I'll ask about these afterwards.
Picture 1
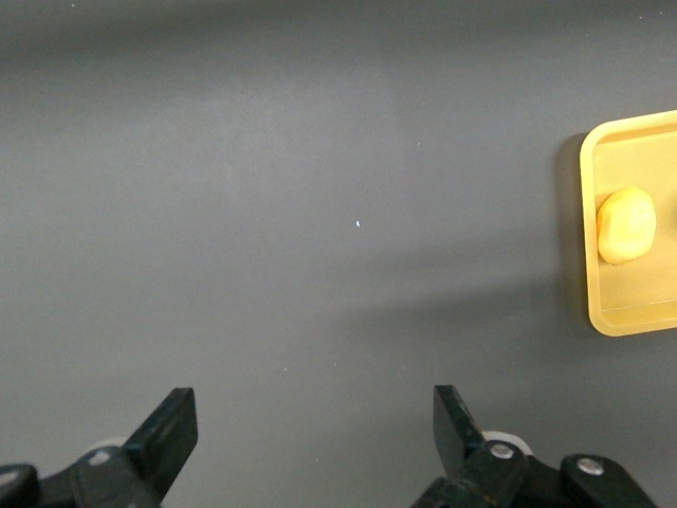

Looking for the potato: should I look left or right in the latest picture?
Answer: right
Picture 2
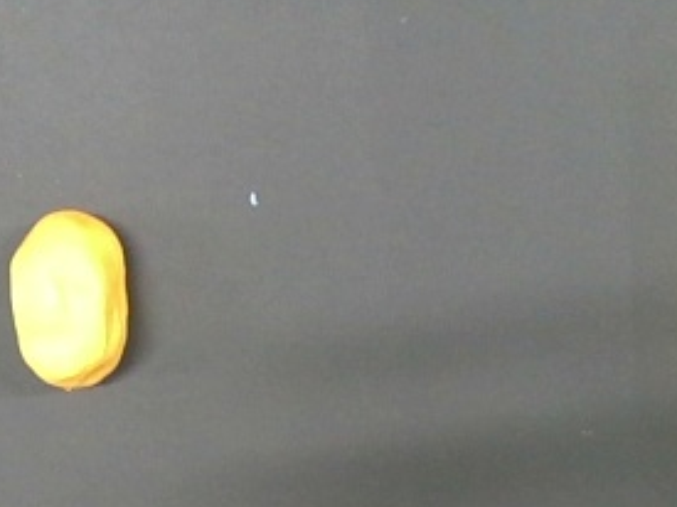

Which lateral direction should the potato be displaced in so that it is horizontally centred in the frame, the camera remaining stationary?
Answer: right
